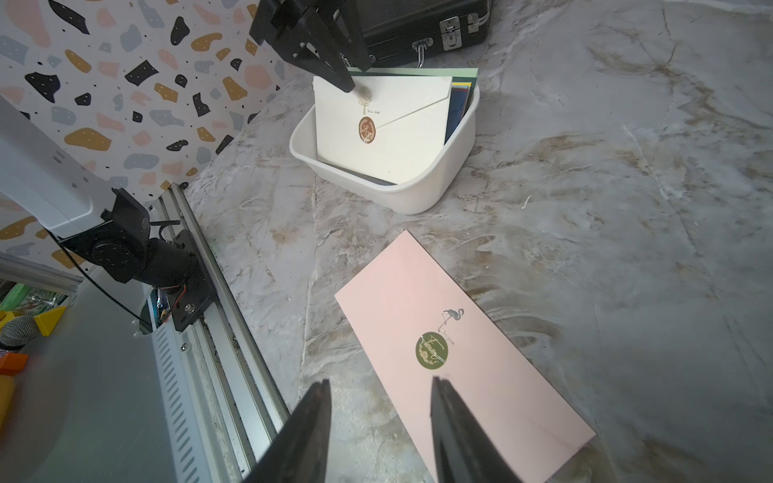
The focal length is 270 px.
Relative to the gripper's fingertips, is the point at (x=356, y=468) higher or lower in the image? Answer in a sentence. In the image, the point at (x=356, y=468) appears lower than the gripper's fingertips.
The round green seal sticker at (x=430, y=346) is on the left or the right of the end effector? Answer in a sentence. The round green seal sticker at (x=430, y=346) lies to the gripper's right.
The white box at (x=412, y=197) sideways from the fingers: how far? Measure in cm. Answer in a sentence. The sideways correction needed to align the end effector with the white box at (x=412, y=197) is 3.0 cm right.
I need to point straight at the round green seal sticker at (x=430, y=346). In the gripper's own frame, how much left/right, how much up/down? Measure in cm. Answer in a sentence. It's 4.4 cm right and 10.3 cm down in the gripper's frame.
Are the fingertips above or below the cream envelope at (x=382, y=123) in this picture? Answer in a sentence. The fingertips appear below the cream envelope at (x=382, y=123) in the picture.
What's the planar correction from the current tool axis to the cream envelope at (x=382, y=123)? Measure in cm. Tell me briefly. Go 0.1 cm left and 5.8 cm up.
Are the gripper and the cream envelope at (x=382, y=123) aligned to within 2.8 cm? No.
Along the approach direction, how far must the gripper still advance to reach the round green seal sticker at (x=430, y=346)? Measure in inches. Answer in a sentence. Along the gripper's pointing direction, the round green seal sticker at (x=430, y=346) lies ahead of the fingertips by 4.6 in.
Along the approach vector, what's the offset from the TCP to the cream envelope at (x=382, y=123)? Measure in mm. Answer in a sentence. For the fingertips to be even with the cream envelope at (x=382, y=123), the arm must advance 299 mm.
